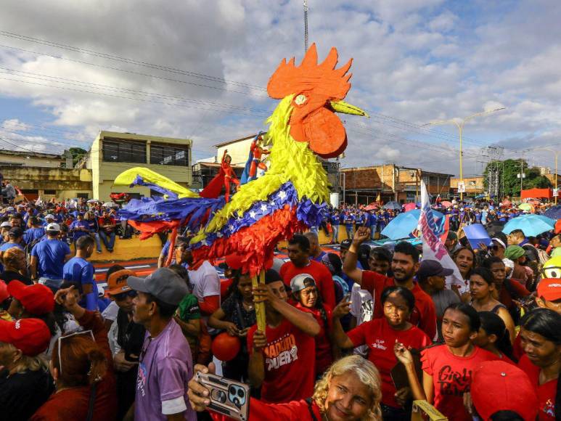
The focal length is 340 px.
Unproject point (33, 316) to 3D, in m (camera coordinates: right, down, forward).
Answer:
(-1.55, 0.67, 2.16)

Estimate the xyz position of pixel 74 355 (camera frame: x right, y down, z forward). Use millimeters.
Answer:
(-962, 676, 1599)

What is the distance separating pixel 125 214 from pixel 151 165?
78.8ft

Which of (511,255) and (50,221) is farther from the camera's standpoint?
(50,221)

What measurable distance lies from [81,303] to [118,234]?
9527mm

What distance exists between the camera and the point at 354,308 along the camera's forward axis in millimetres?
2926

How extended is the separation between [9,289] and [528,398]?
2842mm

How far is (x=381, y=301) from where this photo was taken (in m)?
2.36

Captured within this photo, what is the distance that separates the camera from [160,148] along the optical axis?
993 inches

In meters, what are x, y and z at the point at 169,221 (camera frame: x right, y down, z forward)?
(-0.73, 0.07, 2.25)

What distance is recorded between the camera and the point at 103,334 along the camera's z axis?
2.37 m

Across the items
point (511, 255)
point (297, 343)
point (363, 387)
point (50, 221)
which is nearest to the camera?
point (363, 387)

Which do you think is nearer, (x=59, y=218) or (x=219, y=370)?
(x=219, y=370)

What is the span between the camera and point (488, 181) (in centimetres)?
4659

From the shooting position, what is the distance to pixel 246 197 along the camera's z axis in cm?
203

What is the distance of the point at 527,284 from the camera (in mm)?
4004

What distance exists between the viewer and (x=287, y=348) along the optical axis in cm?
197

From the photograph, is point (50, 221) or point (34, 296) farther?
point (50, 221)

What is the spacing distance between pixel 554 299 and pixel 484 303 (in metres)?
0.46

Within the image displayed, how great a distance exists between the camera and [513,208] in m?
23.1

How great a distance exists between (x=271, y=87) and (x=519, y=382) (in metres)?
1.98

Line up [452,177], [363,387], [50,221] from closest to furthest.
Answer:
[363,387] → [50,221] → [452,177]

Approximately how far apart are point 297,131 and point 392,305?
121cm
